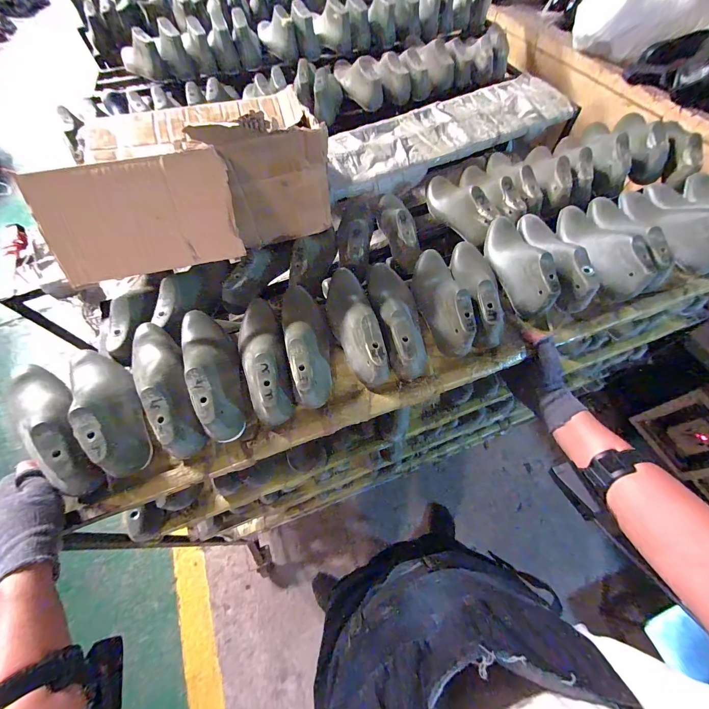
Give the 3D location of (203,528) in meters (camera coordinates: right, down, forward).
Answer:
(-0.376, 0.433, 0.783)

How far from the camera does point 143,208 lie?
18.05 inches

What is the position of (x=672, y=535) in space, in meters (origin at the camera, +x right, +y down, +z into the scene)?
(0.347, 0.198, 0.343)

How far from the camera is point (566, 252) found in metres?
0.532

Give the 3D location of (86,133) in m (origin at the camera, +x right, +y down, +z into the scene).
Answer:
(-0.506, -0.417, 0.595)

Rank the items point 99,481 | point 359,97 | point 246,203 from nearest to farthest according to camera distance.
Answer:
point 99,481
point 246,203
point 359,97

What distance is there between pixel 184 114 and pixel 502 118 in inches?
31.49

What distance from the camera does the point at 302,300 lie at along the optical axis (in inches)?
22.27

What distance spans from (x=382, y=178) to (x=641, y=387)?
1.084 m

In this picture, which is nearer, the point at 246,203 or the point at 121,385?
the point at 121,385

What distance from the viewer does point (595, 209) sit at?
26.06 inches

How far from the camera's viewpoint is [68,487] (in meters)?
0.397

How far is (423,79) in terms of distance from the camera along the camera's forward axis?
94.6 centimetres

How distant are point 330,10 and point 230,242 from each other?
1.097 meters

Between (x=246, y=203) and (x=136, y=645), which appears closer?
(x=246, y=203)

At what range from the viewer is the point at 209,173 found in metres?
0.451

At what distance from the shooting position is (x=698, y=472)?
1.165 meters

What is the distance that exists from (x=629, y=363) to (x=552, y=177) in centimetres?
69.3

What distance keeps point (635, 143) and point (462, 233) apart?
54.2cm

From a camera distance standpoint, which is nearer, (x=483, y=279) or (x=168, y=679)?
(x=483, y=279)

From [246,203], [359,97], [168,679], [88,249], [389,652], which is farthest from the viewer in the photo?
[168,679]

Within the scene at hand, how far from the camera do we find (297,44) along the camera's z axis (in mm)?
1006

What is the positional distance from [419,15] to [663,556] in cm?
157.8
